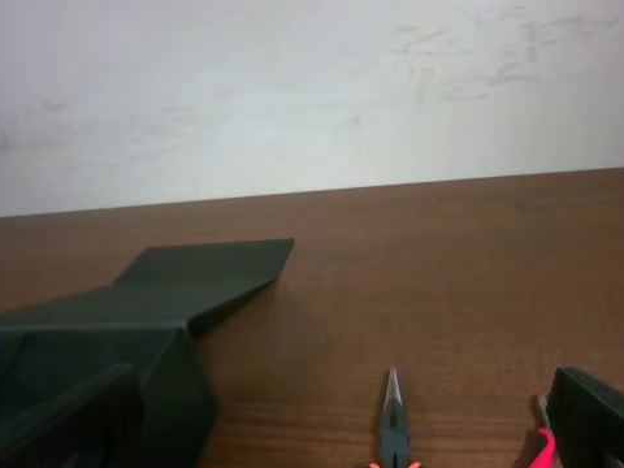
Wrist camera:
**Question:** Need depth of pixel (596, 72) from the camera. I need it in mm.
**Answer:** 496 millimeters

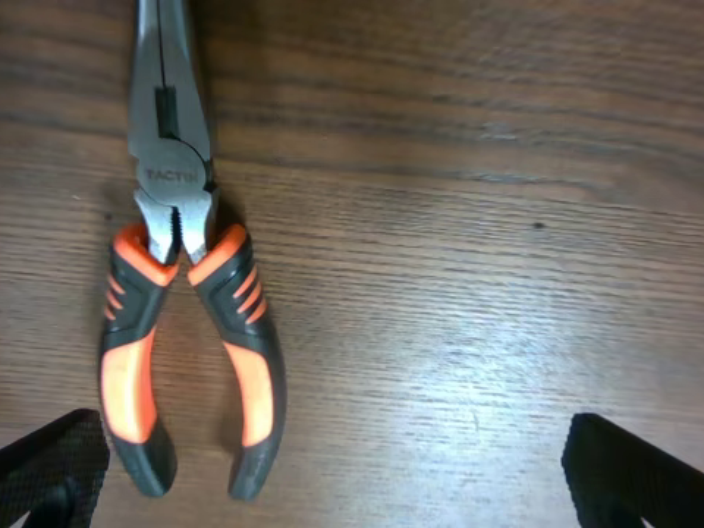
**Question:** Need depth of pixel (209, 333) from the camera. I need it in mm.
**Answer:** 144 millimeters

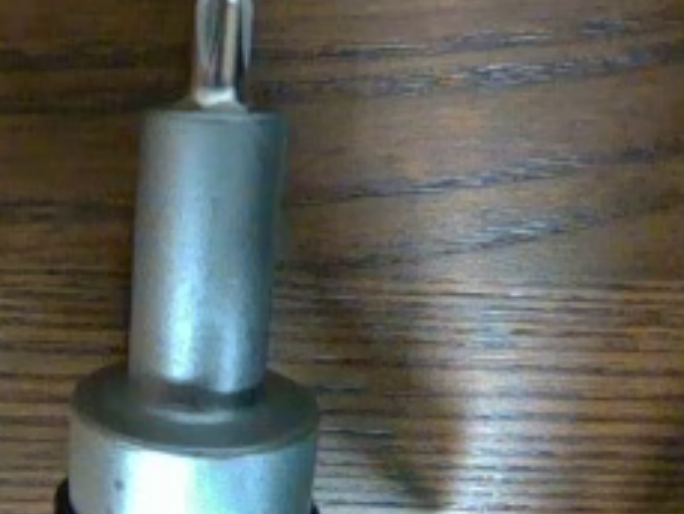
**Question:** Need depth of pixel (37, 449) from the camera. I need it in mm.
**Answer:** 97 millimeters

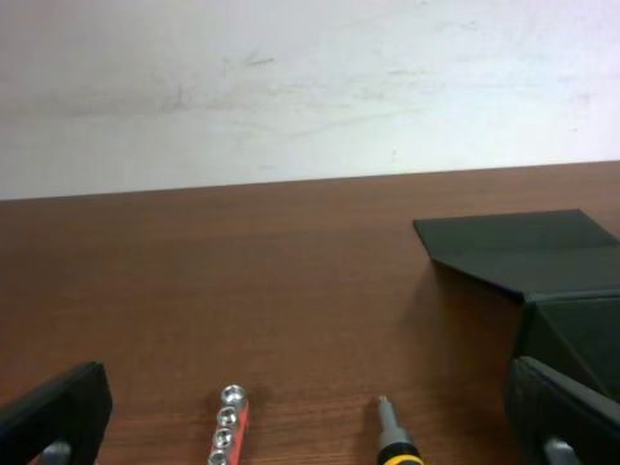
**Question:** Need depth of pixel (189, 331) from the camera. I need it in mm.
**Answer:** 359 millimeters

